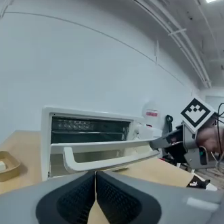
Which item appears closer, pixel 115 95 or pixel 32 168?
pixel 32 168

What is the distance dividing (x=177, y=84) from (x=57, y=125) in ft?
10.07

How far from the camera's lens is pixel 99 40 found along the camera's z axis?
1294 mm

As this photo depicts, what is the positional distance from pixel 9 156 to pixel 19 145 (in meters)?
0.21

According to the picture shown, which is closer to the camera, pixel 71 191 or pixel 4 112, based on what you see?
pixel 71 191

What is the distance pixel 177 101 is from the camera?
8.564ft

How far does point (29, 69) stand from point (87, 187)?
1241 millimetres

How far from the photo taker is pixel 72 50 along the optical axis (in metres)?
1.09

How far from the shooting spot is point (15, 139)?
516mm

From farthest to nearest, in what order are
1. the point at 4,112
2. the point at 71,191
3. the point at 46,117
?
the point at 4,112
the point at 46,117
the point at 71,191

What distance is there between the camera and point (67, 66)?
1074 millimetres

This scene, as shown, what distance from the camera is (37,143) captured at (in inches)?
21.83

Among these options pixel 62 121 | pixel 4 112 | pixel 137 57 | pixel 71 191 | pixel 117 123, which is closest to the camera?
pixel 71 191

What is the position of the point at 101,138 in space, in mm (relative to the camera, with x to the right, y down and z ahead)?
(-40, 107, 403)

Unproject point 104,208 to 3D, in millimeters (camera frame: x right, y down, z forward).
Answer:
(-4, 95, 77)

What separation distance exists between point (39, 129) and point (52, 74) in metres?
0.62

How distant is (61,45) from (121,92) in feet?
3.32

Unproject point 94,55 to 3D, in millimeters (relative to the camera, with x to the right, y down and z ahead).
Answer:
(-212, -757, 1261)

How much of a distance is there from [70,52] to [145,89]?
137.5 centimetres

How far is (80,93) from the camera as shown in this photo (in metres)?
1.18

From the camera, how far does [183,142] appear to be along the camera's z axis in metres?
0.21

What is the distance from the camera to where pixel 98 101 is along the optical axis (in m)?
1.32

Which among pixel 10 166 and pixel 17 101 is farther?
pixel 17 101
